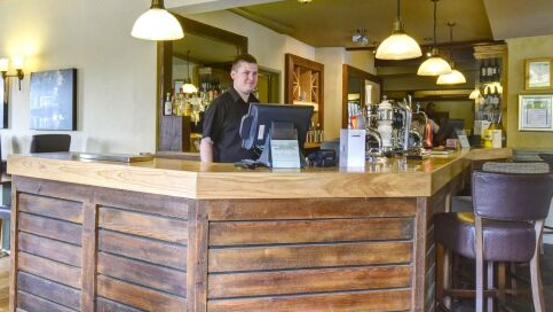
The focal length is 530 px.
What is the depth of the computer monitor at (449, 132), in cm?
600.2
